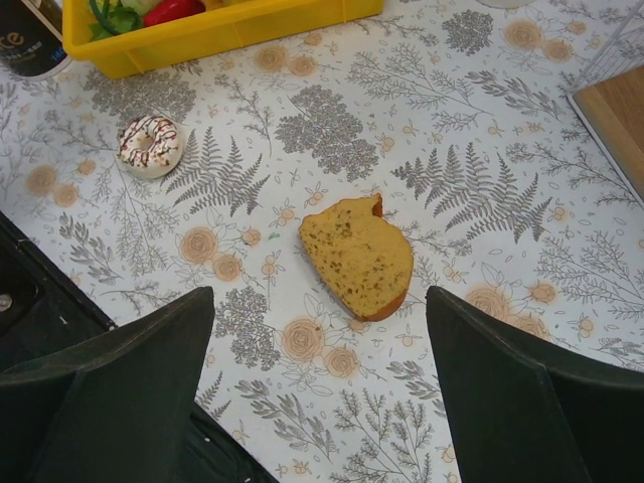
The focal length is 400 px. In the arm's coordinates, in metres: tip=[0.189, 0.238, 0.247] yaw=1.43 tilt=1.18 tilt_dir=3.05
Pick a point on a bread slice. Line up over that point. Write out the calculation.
Bread slice: at (358, 252)
Where the gripper would land: (350, 341)
Error right in the image ≈ 0.010 m
Error up in the image ≈ 0.078 m
Image right, in the arm's axes = (cos(yaw), sin(yaw)) = (cos(1.43), sin(1.43)) = (0.140, 0.990)
Image up, in the arm's axes = (-sin(yaw), cos(yaw)) = (-0.990, 0.140)
Move = error right × image right + error up × image up = 0.010 × (0.140, 0.990) + 0.078 × (-0.990, 0.140) = (-0.076, 0.021) m
New position = tip + move = (0.189, 0.238) + (-0.076, 0.021) = (0.113, 0.259) m
Distance to move = √((-0.076)² + 0.021²) = 0.079 m
Already lined up (within 0.02 m)? 0.079 ≥ 0.02, so no
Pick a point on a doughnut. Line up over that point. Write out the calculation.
Doughnut: at (151, 143)
Where the gripper would land: (350, 341)
Error right in the image ≈ -0.213 m
Error up in the image ≈ 0.208 m
Image right, in the arm's axes = (cos(yaw), sin(yaw)) = (cos(1.43), sin(1.43)) = (0.140, 0.990)
Image up, in the arm's axes = (-sin(yaw), cos(yaw)) = (-0.990, 0.140)
Move = error right × image right + error up × image up = -0.213 × (0.140, 0.990) + 0.208 × (-0.990, 0.140) = (-0.236, -0.182) m
New position = tip + move = (0.189, 0.238) + (-0.236, -0.182) = (-0.047, 0.056) m
Distance to move = √((-0.236)² + (-0.182)²) = 0.298 m
Already lined up (within 0.02 m)? 0.298 ≥ 0.02, so no
